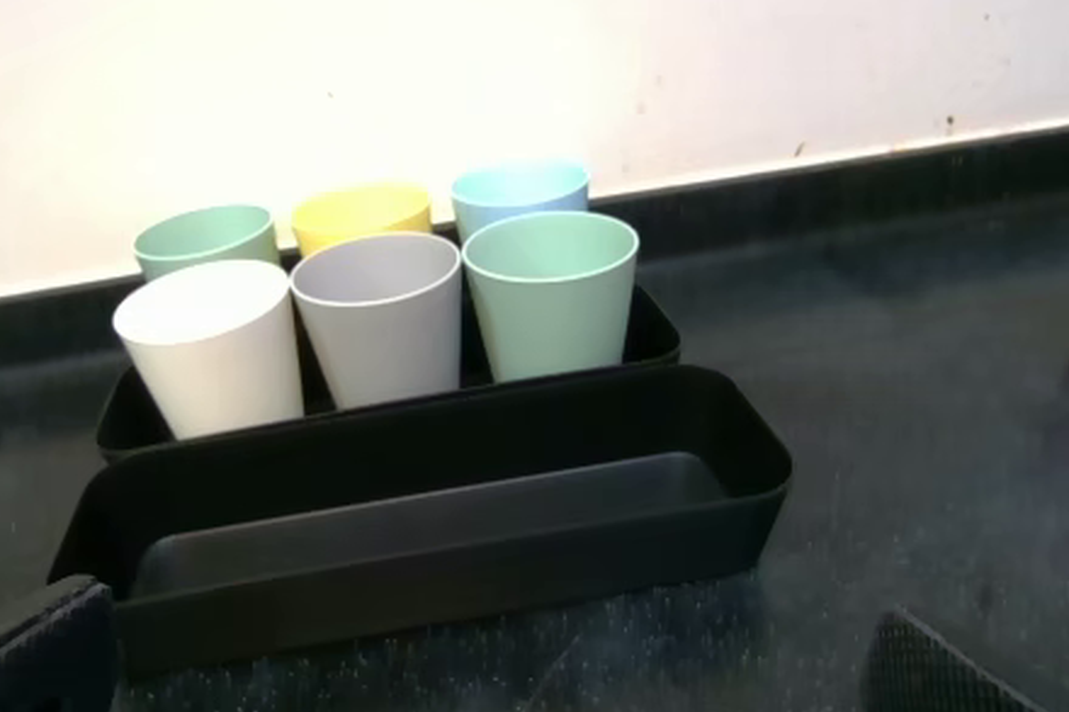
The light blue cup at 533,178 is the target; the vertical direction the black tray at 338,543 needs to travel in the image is up.
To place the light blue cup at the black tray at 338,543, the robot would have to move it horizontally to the left in the image.
